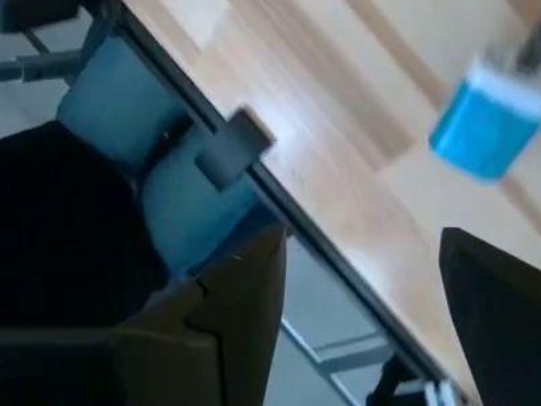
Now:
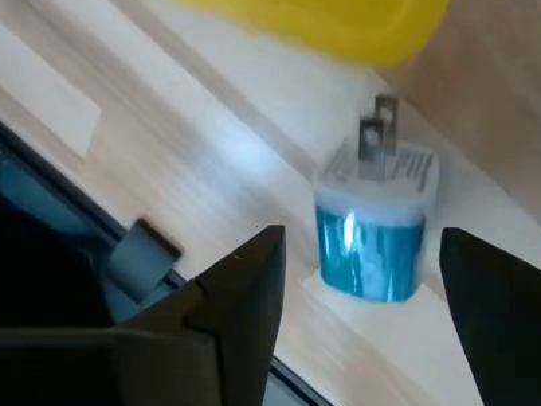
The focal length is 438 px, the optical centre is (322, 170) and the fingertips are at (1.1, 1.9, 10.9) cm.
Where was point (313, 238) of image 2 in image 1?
[414, 125]
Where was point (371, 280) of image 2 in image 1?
[476, 153]
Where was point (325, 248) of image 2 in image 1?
[453, 118]
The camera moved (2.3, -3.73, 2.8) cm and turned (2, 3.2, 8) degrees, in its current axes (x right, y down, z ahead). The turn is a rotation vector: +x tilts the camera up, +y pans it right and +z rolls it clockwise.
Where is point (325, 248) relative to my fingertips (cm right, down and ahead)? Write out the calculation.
Same point in image 1: (453, 118)
Lens distortion: small
Corrected for the turn = (453, 118) rotated by (-2, -3.2, -8) degrees = (419, 118)
Shift in y = 118 - 248 = -130 px
Pixels from centre = 118 - 170 = -52 px
Depth = (focal length * move down - pixels from centre * move ahead) / shift = (438 * (-3.73) - (-52) * 2.8) / (-130) = (-1633.74 - (-145.6)) / (-130) = -1488.14 / (-130) = 11.4 cm
Right of the camera = (x - centre x) * depth / focal length = (325 - 322) * 11.4 / 438 = 0.1 cm
Down from the camera = (y - centre y) * depth / focal length = (248 - 170) * 11.4 / 438 = 2.0 cm
From the fingertips = (right, down, depth) - fingertips = (0.1, 2.0, 11.4) - (1.1, 1.9, 10.9) = (-1.0, 0.1, 0.5) cm
Between the fingers? yes
